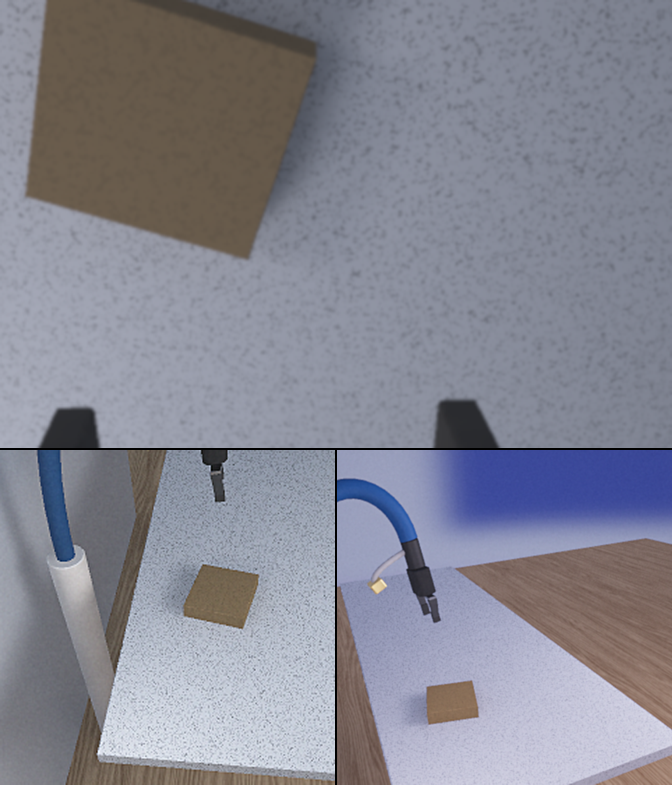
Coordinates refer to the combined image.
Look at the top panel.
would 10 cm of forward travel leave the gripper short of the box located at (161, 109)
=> yes
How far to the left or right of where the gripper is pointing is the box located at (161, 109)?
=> left 5.2 cm
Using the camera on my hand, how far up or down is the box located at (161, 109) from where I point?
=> up 3.4 cm
